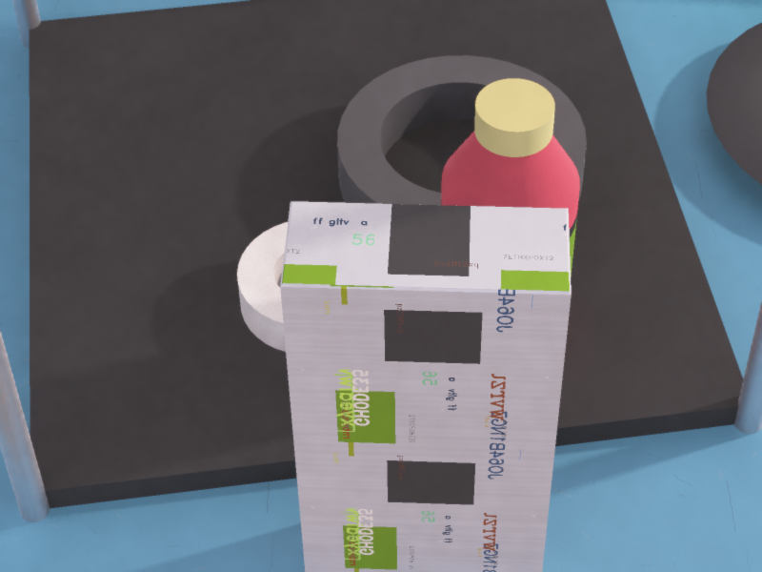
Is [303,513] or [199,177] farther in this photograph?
[199,177]

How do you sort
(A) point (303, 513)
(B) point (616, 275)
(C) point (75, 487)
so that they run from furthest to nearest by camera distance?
(B) point (616, 275) → (C) point (75, 487) → (A) point (303, 513)

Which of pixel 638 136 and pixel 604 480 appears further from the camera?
pixel 638 136

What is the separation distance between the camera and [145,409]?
711mm

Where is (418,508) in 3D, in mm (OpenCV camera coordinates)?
(14, 80, 613)

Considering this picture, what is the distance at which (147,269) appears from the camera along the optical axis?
30.10 inches

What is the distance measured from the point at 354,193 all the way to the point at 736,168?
191 millimetres

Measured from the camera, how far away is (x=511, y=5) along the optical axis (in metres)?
0.886

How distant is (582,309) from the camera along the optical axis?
0.745 meters

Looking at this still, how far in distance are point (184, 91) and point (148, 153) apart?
4.7 cm

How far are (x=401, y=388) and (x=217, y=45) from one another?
0.356 metres

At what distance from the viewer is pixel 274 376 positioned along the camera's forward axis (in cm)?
72.2

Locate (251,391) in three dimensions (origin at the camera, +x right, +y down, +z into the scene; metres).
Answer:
(-0.055, 0.045, 0.717)

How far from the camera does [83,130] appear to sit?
82.7 centimetres

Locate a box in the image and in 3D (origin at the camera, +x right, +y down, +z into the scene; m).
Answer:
(425, 382), at (0.015, 0.032, 0.559)

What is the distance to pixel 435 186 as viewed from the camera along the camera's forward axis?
2.616ft

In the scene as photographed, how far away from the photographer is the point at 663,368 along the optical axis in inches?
28.42

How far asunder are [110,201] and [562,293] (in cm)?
32.9
